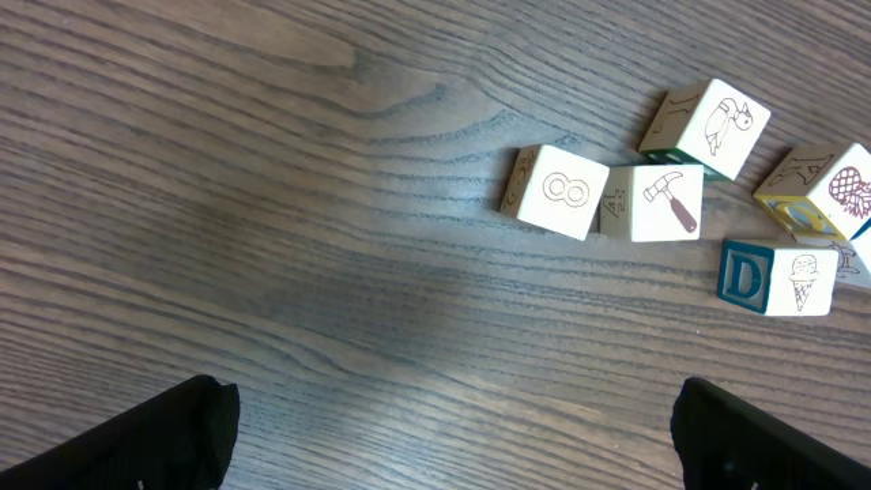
Question: Estimate the distance from the fingertips to the whitish football cube at (x=551, y=198). Roughly is fine. Spell it out.
Answer: One hundred three millimetres

Question: gripper to the whitish bone cube at (x=776, y=274): go left or go right?
Answer: Right

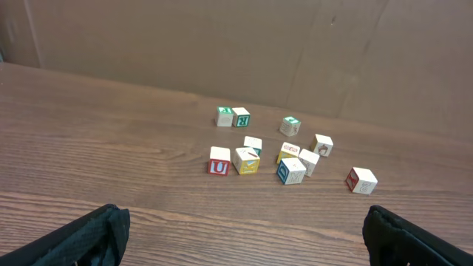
Question: Estimate the distance from the fingertips to the whitish bone cube at (x=322, y=144). Roughly is fine. Spell it out.
Answer: Three hundred eighty-six millimetres

Question: gripper to the whitish football cube at (x=362, y=181): go left or go right?
Answer: Right

